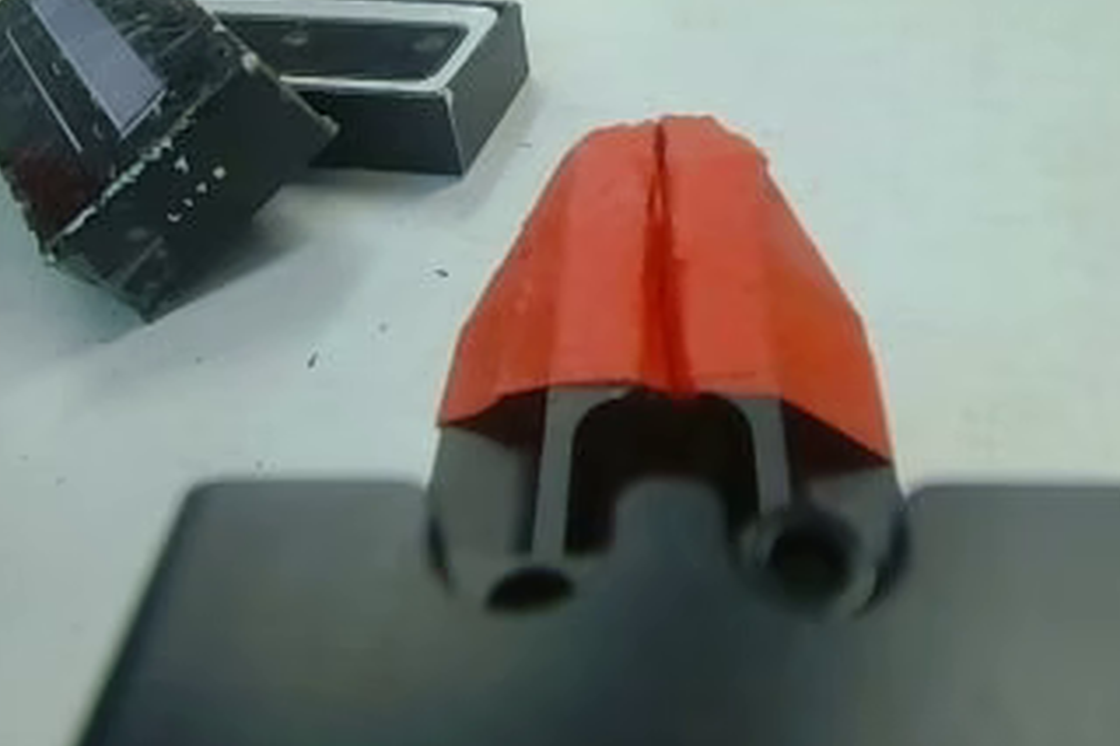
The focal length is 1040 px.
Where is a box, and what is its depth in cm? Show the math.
Location: (138, 131)
Edges: (27, 219), (212, 18)
Size in pixels = √((212 − 27)² + (219 − 18)²) = 273 px
Real size ≈ 5.3 cm
Distance from the camera = focal length × real size ÷ size in pixels = 1040 × 5.3 ÷ 273 = 20.2 cm
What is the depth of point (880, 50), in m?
0.268
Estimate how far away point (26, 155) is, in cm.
21.6
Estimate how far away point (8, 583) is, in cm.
16.4
